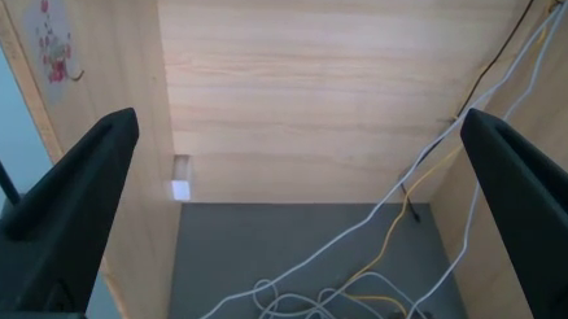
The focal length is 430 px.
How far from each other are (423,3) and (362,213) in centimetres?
61.5

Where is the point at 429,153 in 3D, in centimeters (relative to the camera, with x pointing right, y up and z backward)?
(36.9, 1.5, -109.8)

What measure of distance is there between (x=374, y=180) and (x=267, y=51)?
51.9cm

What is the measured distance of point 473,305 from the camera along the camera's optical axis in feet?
3.47

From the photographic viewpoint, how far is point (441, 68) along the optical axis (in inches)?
35.44

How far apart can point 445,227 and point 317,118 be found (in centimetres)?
48.4

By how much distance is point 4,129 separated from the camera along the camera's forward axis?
125.4 cm

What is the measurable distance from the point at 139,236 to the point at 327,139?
0.52 m

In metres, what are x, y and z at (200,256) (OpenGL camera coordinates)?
(-0.212, -0.243, -1.082)

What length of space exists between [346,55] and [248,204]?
519 millimetres

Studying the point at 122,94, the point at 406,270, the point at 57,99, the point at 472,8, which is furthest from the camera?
the point at 406,270

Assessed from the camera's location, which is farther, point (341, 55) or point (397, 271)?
point (397, 271)

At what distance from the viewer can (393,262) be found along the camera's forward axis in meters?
1.14

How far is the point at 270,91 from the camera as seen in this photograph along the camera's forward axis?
2.977 feet

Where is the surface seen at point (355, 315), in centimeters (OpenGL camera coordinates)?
(17.2, -37.7, -105.4)

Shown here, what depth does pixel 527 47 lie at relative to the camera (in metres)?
0.82

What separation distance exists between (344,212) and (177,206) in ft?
1.50

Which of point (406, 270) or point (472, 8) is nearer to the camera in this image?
point (472, 8)

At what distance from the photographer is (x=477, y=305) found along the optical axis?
104.0 centimetres

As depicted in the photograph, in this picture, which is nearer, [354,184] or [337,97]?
[337,97]

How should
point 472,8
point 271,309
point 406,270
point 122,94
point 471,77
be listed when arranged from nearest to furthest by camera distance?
point 122,94 → point 472,8 → point 471,77 → point 271,309 → point 406,270

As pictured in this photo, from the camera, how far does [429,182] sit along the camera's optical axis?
118.2cm

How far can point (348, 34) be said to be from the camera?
2.684ft
